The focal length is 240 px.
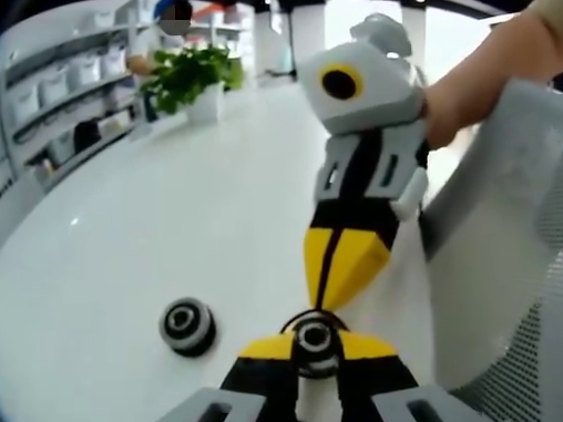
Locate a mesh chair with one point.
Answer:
[549, 228]

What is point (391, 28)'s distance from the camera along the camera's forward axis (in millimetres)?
106

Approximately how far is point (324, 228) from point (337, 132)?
0.259ft

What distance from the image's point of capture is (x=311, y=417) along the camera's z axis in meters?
0.096

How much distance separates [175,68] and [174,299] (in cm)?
69.9

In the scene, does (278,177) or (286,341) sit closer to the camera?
(286,341)

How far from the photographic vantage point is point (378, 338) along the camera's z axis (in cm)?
13.1

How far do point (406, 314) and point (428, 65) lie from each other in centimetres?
537.2

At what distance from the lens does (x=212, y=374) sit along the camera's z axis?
0.124 m

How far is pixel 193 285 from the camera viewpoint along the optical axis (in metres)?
0.191

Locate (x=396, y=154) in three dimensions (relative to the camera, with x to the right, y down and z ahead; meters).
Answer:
(0.067, -0.035, 0.126)

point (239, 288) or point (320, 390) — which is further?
point (239, 288)

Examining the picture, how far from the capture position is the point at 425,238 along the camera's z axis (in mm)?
226

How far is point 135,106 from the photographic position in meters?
2.130

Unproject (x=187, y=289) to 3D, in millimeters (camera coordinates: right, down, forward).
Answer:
(-84, 67, 187)

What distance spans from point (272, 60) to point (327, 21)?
144.5 cm

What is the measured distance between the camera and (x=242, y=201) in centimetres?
29.3

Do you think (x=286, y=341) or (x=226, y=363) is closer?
(x=286, y=341)
